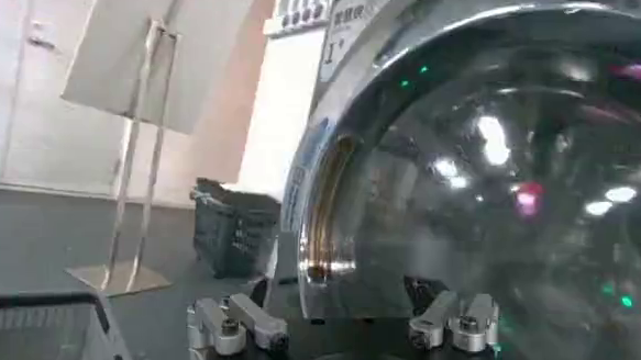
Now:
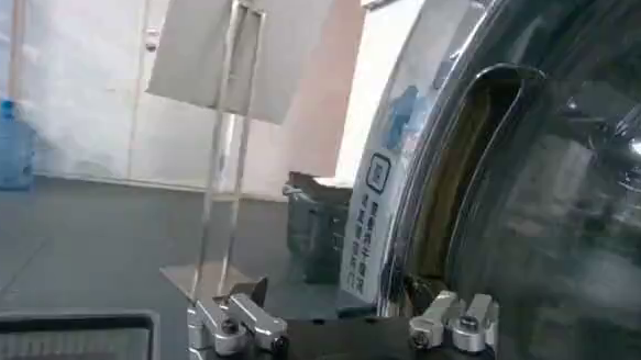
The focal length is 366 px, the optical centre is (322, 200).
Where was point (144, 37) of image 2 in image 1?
[27, 29]
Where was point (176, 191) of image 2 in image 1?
[63, 196]
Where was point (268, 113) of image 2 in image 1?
[179, 124]
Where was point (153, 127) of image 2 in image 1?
[36, 127]
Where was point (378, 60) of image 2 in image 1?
[278, 83]
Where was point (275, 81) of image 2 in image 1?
[186, 96]
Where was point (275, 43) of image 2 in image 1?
[188, 62]
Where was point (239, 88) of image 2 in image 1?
[153, 100]
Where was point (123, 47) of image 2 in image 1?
out of view
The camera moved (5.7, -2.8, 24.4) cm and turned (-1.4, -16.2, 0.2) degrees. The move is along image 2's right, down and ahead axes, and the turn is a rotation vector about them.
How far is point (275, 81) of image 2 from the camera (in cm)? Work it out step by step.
In image 1: (186, 96)
Lens distortion: small
Corrected for the turn = (186, 96) rotated by (1.4, 16.2, -0.2) degrees = (294, 93)
Shift in x = 294 - 275 = 19 px
Pixels from centre = 294 - 322 = -28 px
Depth = (focal length * move right - pixels from centre * move ahead) / shift = (366 * 5.7 - (-28) * 24.4) / 19 = (2086.2 - (-683.2)) / 19 = 2769.4 / 19 = 145.8 cm
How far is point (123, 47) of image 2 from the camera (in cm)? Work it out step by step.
In image 1: out of view, so can't triangulate
Depth by eye ~ 269.4 cm
